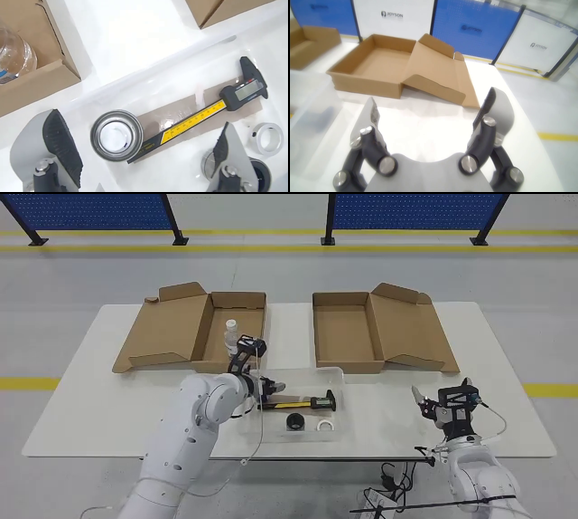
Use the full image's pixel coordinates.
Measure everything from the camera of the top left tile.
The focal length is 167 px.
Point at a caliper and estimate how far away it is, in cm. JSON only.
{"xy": [208, 113], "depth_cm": 23.6}
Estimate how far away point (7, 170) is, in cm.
21.0
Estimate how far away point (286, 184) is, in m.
0.262
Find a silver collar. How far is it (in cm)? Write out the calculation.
Pixel: (259, 141)
Opposite edges: (267, 122), (267, 157)
Size in pixels = 157 - 122 = 35 px
True size: about 5.3 cm
Distance = focal length * true size / size in pixels = 167 * 5.3 / 35 = 25.3 cm
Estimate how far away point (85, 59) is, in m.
0.227
